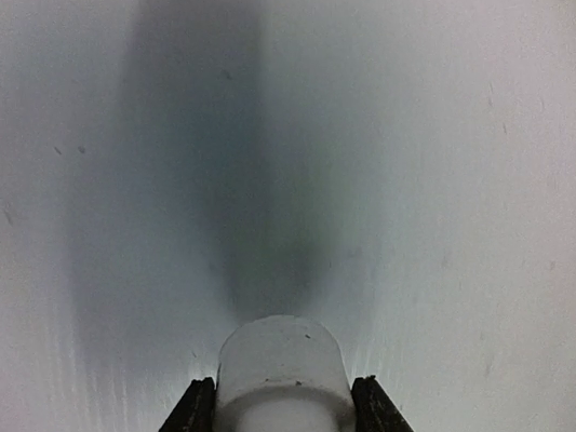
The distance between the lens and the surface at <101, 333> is 11 centimetres.
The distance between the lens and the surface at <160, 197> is 11 centimetres.
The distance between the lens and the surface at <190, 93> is 11 centimetres.
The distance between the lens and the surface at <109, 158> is 11 centimetres.
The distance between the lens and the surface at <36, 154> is 10 centimetres.
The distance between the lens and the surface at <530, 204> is 14 centimetres.
